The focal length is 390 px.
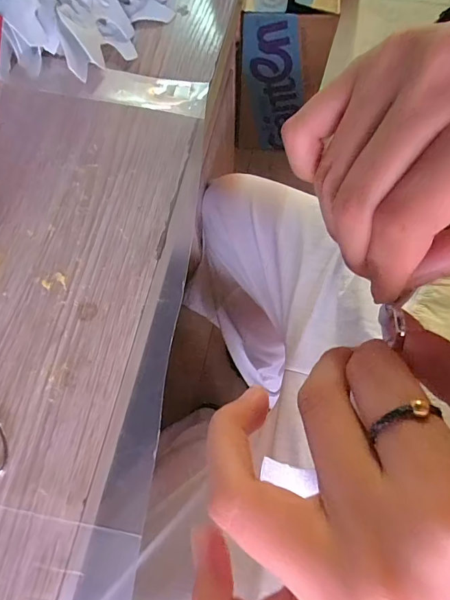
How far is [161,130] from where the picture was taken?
0.284 metres

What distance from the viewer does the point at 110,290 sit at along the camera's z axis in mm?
249

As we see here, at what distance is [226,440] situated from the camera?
0.399ft

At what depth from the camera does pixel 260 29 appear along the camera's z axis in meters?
0.740

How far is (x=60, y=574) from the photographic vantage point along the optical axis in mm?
201

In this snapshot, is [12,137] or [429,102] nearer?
[429,102]

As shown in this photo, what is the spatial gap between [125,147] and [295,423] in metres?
0.311

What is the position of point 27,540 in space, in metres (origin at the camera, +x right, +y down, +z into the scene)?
(-0.100, 0.119, 0.203)

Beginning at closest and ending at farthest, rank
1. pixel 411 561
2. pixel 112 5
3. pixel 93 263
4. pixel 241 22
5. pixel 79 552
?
1. pixel 411 561
2. pixel 79 552
3. pixel 93 263
4. pixel 112 5
5. pixel 241 22

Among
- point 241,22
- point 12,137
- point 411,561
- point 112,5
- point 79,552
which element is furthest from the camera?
point 241,22

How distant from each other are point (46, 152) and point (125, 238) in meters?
0.098

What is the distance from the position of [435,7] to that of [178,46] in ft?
4.733

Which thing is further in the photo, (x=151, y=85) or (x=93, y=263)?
(x=151, y=85)

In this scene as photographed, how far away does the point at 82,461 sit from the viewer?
8.54 inches

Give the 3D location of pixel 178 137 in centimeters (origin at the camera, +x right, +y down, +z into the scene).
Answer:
(-3.6, -12.6, 28.5)

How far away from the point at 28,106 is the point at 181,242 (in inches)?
13.32

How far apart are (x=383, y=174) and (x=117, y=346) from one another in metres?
0.180

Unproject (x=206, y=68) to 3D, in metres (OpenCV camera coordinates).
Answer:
(-0.016, -0.196, 0.307)

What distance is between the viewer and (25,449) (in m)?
0.218

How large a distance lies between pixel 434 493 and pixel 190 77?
322 mm

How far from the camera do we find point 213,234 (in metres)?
0.588

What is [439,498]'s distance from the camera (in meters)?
0.090
